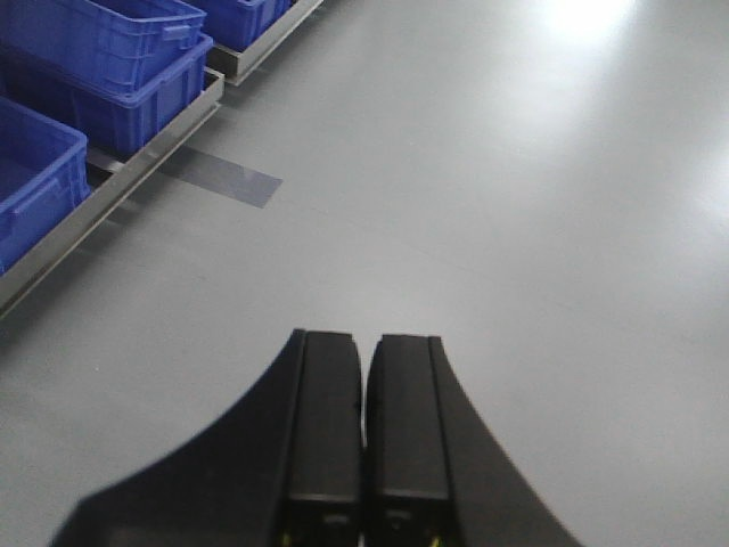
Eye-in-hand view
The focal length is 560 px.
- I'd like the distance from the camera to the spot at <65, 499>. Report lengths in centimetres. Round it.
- About 104 cm.
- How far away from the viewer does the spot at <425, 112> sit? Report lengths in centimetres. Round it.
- About 197 cm.
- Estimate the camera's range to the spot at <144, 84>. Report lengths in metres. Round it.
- About 1.24 m.
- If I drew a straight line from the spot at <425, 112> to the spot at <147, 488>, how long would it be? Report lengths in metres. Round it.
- About 1.99 m.
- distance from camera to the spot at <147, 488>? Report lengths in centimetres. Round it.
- About 7 cm.
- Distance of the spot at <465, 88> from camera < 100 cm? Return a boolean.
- False
